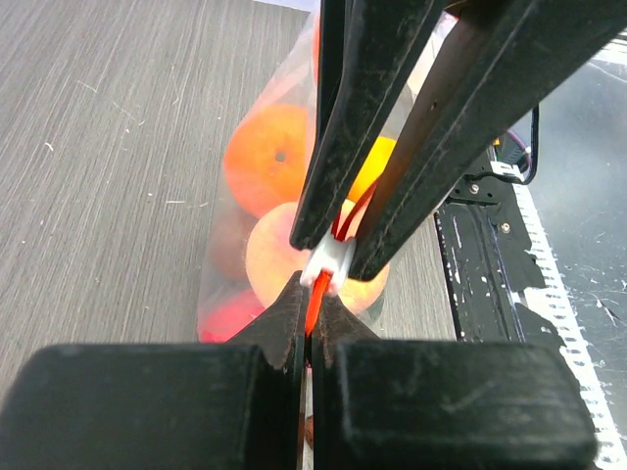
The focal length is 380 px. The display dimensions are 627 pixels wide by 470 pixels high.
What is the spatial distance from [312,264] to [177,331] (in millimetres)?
251

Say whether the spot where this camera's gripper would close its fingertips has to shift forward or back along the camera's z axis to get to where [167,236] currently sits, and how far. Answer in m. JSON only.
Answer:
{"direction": "forward", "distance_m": 0.196}

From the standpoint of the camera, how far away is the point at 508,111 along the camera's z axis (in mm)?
64

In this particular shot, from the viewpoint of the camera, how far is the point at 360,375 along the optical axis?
1.31 inches

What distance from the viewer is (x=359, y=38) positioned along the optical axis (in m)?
0.060

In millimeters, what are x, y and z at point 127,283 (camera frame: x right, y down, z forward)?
(-154, 39, 317)

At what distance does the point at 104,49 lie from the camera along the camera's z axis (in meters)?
0.456

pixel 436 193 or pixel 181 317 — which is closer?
pixel 436 193

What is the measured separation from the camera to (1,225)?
1.054 ft

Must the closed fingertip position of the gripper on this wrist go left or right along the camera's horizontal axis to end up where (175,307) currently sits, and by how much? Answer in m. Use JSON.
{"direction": "left", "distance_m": 0.111}

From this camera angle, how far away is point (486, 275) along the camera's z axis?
38.7 centimetres

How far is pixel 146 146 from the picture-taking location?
39.3 centimetres

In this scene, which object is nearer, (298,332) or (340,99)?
(340,99)

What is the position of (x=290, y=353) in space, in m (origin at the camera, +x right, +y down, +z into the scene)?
(-0.005, 0.023, 0.074)

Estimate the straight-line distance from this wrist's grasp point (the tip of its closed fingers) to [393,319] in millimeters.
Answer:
216

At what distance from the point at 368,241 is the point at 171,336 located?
0.861 ft

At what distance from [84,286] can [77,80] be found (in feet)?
0.834

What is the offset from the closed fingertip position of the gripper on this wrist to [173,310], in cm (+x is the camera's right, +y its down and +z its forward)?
(-11.2, 4.4, 16.3)

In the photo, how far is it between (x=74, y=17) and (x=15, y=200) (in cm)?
28.3

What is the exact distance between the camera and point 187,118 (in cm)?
42.3

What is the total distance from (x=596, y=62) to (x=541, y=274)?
1.638ft

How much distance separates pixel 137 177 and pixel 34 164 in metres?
0.093

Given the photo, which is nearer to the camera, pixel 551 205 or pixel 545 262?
pixel 545 262

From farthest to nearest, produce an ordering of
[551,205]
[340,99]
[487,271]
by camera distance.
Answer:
[551,205], [487,271], [340,99]

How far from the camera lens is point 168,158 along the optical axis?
1.280 ft

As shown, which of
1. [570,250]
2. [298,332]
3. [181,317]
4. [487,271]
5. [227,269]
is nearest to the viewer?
[298,332]

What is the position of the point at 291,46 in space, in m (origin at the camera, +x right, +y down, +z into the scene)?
(-0.031, -0.263, 0.527)
